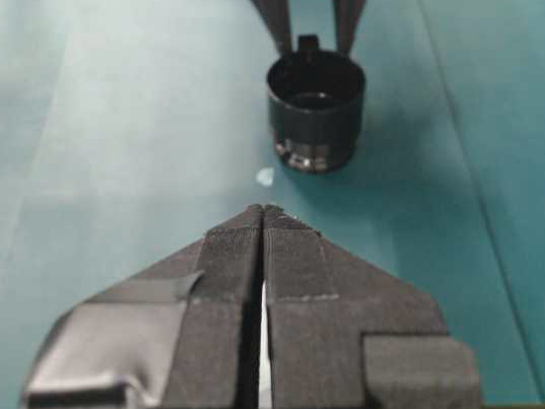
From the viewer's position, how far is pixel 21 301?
17.35 inches

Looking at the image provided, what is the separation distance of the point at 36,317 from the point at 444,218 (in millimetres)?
286

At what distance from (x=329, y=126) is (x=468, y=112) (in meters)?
0.16

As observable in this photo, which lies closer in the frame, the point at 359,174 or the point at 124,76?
the point at 359,174

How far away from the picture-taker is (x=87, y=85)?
0.59 metres

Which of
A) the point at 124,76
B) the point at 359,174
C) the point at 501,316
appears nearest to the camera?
the point at 501,316

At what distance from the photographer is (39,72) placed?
1.978ft

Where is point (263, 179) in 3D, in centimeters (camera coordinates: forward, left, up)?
(50.3, 0.7, 1.9)

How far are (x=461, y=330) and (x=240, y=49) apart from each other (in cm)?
33.4

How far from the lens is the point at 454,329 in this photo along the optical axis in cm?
41.1

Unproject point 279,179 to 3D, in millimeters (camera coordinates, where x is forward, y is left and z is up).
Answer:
(502, -5, 19)

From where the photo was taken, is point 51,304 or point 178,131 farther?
point 178,131

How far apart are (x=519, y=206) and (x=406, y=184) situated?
0.08m

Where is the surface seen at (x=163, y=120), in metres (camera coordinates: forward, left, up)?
(0.551, 0.090, 0.070)

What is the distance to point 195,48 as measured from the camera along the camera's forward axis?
0.61 metres

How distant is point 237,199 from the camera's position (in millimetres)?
490

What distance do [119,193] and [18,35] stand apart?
249 millimetres

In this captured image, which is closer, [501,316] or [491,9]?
[501,316]

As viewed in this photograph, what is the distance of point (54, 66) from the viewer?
23.90 inches

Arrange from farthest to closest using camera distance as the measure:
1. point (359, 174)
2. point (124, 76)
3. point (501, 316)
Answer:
1. point (124, 76)
2. point (359, 174)
3. point (501, 316)

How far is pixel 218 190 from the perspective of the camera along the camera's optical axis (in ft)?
1.63

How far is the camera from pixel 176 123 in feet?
1.80

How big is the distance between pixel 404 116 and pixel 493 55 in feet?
0.39
